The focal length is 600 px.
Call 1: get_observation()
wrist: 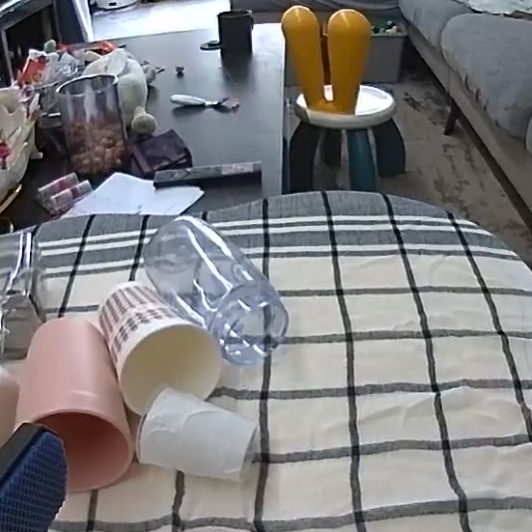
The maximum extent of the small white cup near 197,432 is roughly 7 centimeters.
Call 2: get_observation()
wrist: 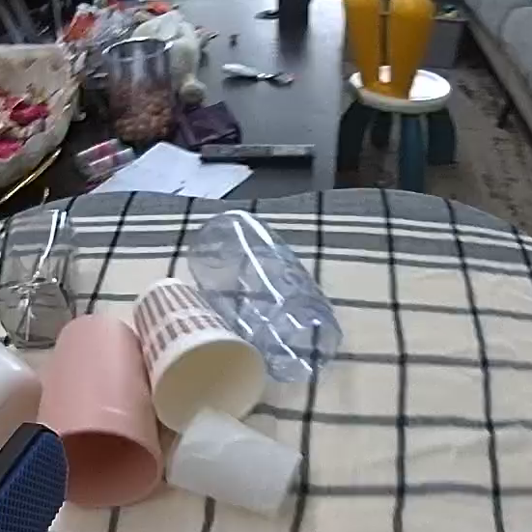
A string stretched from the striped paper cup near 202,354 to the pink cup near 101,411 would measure 7 centimeters.
